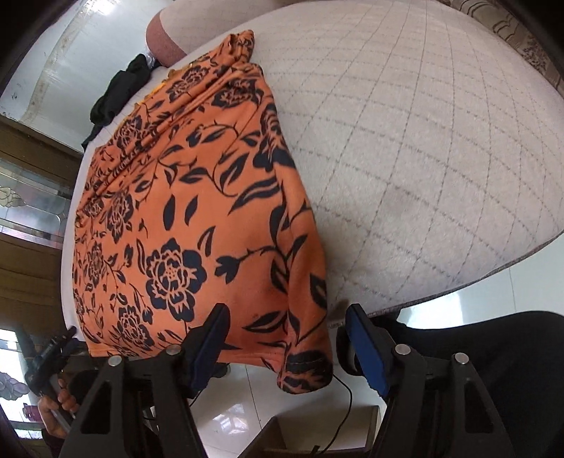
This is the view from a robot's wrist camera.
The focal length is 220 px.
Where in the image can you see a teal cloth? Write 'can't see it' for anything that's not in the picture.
can't see it

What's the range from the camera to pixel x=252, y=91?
The photo places pixel x=252, y=91 at a depth of 17.5 centimeters.

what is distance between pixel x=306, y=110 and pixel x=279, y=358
distance from pixel x=306, y=110 to pixel x=279, y=358 is roughly 20.9 centimeters

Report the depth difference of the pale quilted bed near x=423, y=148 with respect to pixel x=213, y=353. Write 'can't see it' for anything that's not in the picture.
The pale quilted bed near x=423, y=148 sits deeper in the scene than pixel x=213, y=353, by 3.1 centimeters.

